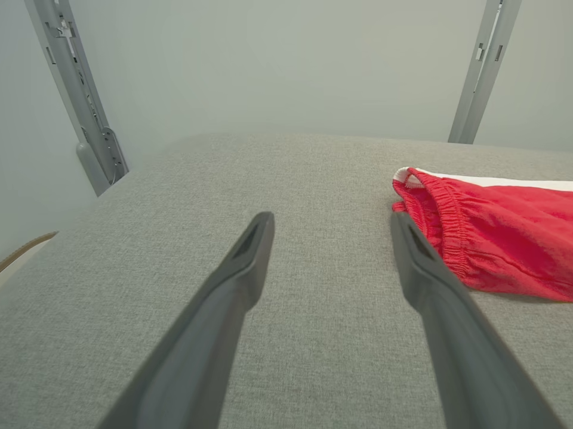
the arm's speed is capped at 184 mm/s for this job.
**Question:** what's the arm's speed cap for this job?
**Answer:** the arm's speed is capped at 184 mm/s.

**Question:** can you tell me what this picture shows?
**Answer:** a gripper's two grey fingers reach over a grey fabric-like surface with a crumpled red and white cloth item on the right, and pale panels and metal posts behind.

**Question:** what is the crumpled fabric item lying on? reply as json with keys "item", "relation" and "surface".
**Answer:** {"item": "red fabric item", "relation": "on", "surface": "grey textured surface"}

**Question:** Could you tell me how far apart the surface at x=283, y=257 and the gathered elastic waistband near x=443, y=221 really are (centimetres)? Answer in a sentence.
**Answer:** The estimated distance from the gathered elastic waistband near x=443, y=221 to the surface at x=283, y=257 is 13.7 cm.

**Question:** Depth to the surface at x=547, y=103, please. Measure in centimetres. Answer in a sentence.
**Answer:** From where the picture was taken, the surface at x=547, y=103 is about 64.0 cm away.

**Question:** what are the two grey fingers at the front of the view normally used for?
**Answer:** they're used for gripping and picking things up.

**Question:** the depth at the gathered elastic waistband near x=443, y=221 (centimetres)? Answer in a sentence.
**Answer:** The distance between the camera and the gathered elastic waistband near x=443, y=221 comes out to 22.0 cm.

